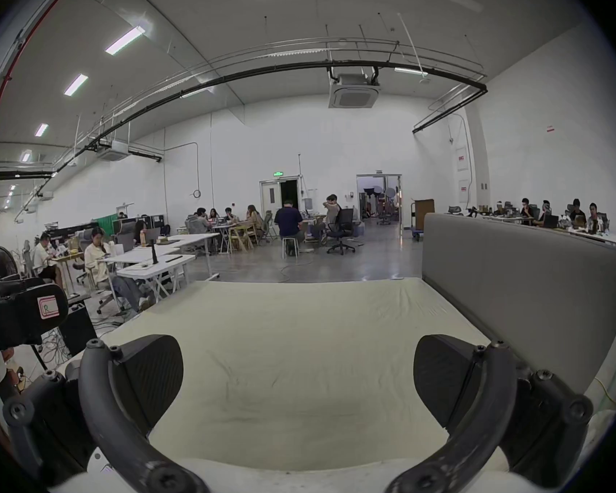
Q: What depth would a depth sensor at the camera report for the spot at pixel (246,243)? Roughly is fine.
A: About 5.6 m from the camera.
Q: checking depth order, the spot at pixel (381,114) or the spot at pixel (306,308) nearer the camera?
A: The spot at pixel (306,308), I think.
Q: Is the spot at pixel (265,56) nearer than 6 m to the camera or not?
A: yep
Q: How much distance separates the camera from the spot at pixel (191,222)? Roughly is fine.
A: The spot at pixel (191,222) sits about 4.5 m away.
